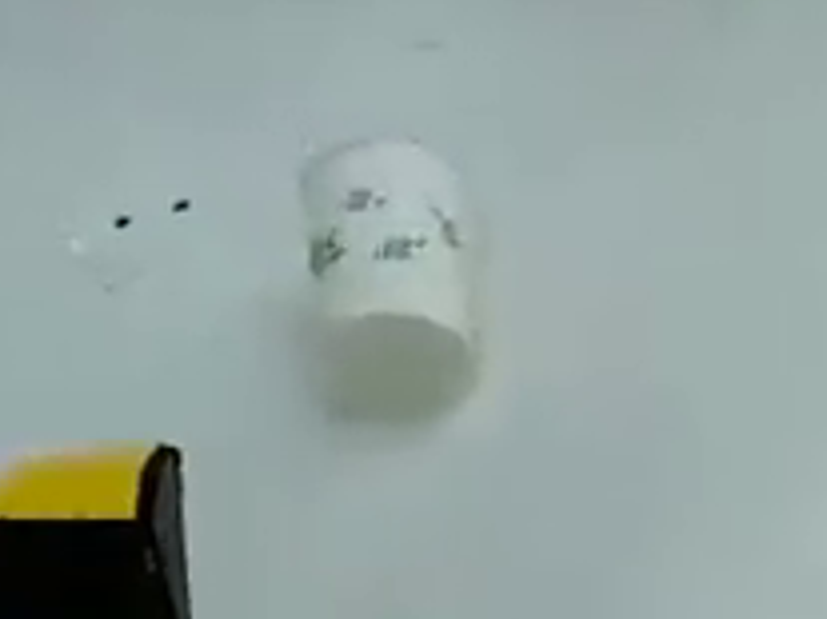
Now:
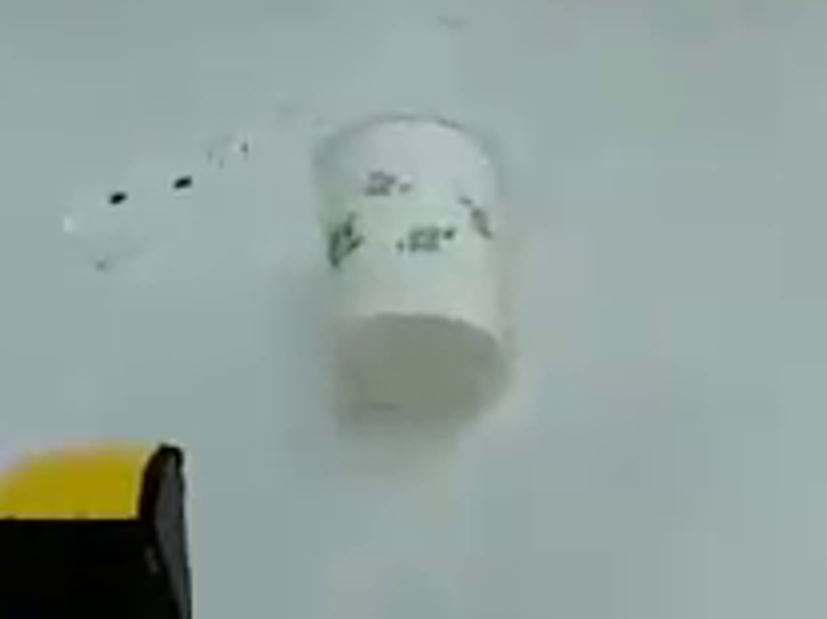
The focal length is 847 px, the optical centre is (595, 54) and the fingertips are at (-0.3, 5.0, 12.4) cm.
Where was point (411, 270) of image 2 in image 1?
[385, 277]
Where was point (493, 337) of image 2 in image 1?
[461, 338]
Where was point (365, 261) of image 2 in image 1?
[344, 271]
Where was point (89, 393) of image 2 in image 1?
[86, 405]
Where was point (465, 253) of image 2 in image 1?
[435, 261]
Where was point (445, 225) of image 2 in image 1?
[417, 235]
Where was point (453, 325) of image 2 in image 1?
[421, 325]
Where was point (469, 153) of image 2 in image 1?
[439, 169]
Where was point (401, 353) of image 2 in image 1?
[376, 355]
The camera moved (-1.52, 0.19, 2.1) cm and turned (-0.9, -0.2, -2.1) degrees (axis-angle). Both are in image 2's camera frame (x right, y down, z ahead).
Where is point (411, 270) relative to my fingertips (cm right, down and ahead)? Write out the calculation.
Same point in image 1: (385, 277)
Lens distortion: too large to triangulate
Estimated depth ~ 24.5 cm
Right of the camera ~ -5.6 cm
Down from the camera ~ 6.5 cm
From the fingertips = (right, down, depth) - fingertips = (-5.6, 6.5, 24.5) - (-0.3, 5.0, 12.4) = (-5.3, 1.5, 12.1) cm
Between the fingers? no
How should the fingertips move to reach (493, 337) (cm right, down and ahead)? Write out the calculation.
Same point in image 1: (461, 338)
Lens distortion: too large to triangulate
Estimated depth ~ 24.5 cm
Right of the camera ~ -3.1 cm
Down from the camera ~ 8.6 cm
From the fingertips = (right, down, depth) - fingertips = (-3.1, 8.6, 24.5) - (-0.3, 5.0, 12.4) = (-2.8, 3.6, 12.1) cm
Between the fingers? no
